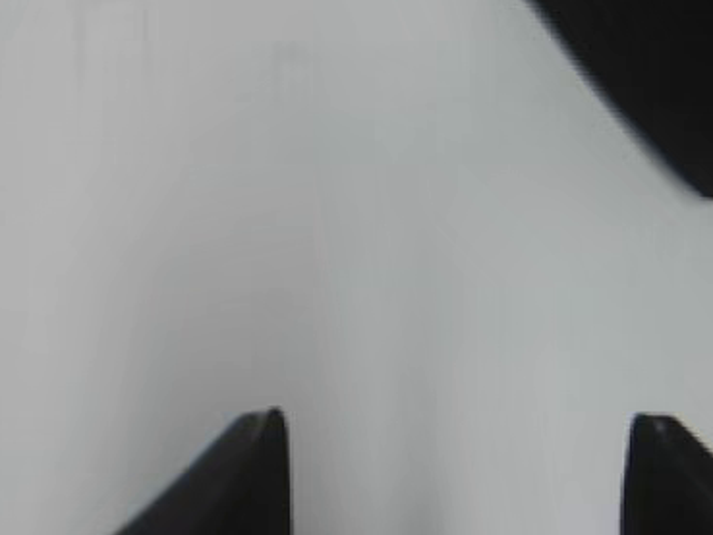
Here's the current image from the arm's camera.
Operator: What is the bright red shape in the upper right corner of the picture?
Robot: The shape there is black, not red.
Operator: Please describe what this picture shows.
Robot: The picture shows a blurry, pale grey surface with dark shapes at the upper right corner and along the bottom edge.
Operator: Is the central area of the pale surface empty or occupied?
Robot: Empty.
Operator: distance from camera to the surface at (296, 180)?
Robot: 36.7 cm
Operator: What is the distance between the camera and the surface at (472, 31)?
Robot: 38.0 cm
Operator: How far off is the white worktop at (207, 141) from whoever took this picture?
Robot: 37.6 cm
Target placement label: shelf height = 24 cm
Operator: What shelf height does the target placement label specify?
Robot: The label specifies a shelf height of 24 cm.
